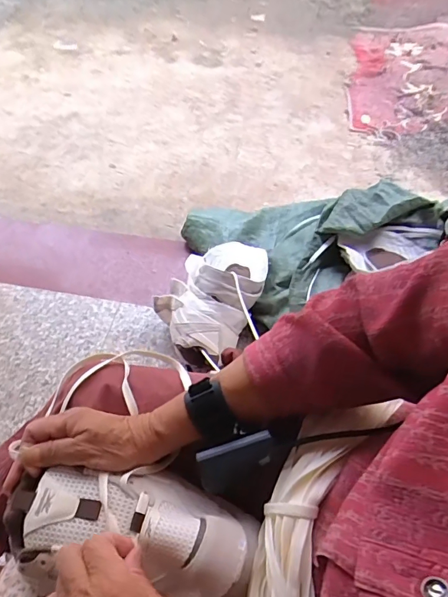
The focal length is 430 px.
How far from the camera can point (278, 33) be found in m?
2.43

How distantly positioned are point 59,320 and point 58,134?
3.226 ft

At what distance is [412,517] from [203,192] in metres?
1.29

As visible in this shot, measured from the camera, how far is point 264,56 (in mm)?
2265

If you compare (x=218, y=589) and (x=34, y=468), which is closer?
(x=218, y=589)

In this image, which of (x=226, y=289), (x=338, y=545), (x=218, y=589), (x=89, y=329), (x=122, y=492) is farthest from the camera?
(x=89, y=329)

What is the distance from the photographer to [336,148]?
1633 mm

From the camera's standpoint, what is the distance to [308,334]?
1.145ft

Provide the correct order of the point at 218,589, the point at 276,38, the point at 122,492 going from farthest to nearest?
the point at 276,38
the point at 122,492
the point at 218,589

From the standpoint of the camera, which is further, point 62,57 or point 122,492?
point 62,57

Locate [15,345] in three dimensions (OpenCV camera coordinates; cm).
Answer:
(-49.0, 11.0, 97.5)

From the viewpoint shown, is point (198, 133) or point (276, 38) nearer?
point (198, 133)

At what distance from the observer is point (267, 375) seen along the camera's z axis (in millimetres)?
354

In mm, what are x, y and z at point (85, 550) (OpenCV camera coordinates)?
(-97, 177, 281)

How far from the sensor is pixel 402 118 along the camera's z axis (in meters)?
1.81

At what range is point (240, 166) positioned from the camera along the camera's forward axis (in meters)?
1.52

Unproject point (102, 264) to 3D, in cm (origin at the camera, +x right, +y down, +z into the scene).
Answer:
(-31.9, -8.5, 112.2)

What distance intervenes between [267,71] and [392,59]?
614mm

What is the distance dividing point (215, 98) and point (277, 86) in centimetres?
29.6

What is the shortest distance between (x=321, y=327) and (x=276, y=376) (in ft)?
0.18

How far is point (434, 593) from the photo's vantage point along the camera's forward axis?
18.9 centimetres

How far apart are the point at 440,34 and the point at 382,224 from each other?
6.340ft

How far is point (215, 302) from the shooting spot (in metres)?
0.87
